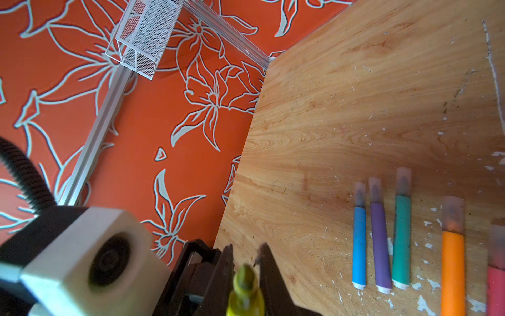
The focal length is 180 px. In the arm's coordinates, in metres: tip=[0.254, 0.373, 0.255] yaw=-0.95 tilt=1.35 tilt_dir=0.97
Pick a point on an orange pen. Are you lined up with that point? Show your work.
Orange pen: at (453, 210)
Where the gripper would land if lowered vertically: (244, 254)
Error right in the image ≈ 0.059 m
Error up in the image ≈ 0.052 m
Image right, in the arm's axes = (cos(yaw), sin(yaw)) = (cos(-0.95), sin(-0.95)) = (0.582, -0.813)
Image up, in the arm's axes = (-sin(yaw), cos(yaw)) = (0.813, 0.582)
Move = error right · image right + error up · image up = 0.059 · (0.582, -0.813) + 0.052 · (0.813, 0.582) = (0.077, -0.018) m
New position = tip + move = (0.254, 0.373) + (0.077, -0.018) = (0.331, 0.355) m
Length of the move = √(0.077² + (-0.018)²) = 0.079 m
Lined up (within 0.02 m)? 0.079 ≥ 0.02, so no
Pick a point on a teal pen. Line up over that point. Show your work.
Teal pen: at (400, 275)
Where the gripper would land if lowered vertically: (244, 254)
Error right in the image ≈ -0.015 m (as if seen from straight overhead; perspective puts the point's pixel right of the landing spot)
Error up in the image ≈ 0.005 m (as if seen from straight overhead; perspective puts the point's pixel below the landing spot)
Image right, in the arm's axes = (cos(yaw), sin(yaw)) = (cos(-0.95), sin(-0.95)) = (0.582, -0.813)
Image up, in the arm's axes = (-sin(yaw), cos(yaw)) = (0.813, 0.582)
Move = error right · image right + error up · image up = -0.015 · (0.582, -0.813) + 0.005 · (0.813, 0.582) = (-0.005, 0.015) m
New position = tip + move = (0.254, 0.373) + (-0.005, 0.015) = (0.249, 0.388) m
Length of the move = √((-0.005)² + 0.015²) = 0.016 m
Lined up already (within 0.02 m)? 0.016 < 0.02, so yes
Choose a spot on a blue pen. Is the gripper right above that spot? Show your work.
Blue pen: at (360, 188)
Where the gripper would land if lowered vertically: (244, 254)
Error right in the image ≈ -0.017 m (as if seen from straight overhead; perspective puts the point's pixel right of the landing spot)
Error up in the image ≈ 0.114 m
Image right, in the arm's axes = (cos(yaw), sin(yaw)) = (cos(-0.95), sin(-0.95)) = (0.582, -0.813)
Image up, in the arm's axes = (-sin(yaw), cos(yaw)) = (0.813, 0.582)
Move = error right · image right + error up · image up = -0.017 · (0.582, -0.813) + 0.114 · (0.813, 0.582) = (0.083, 0.080) m
New position = tip + move = (0.254, 0.373) + (0.083, 0.080) = (0.337, 0.453) m
Length of the move = √(0.083² + 0.080²) = 0.115 m
Lined up (within 0.02 m)? 0.115 ≥ 0.02, so no
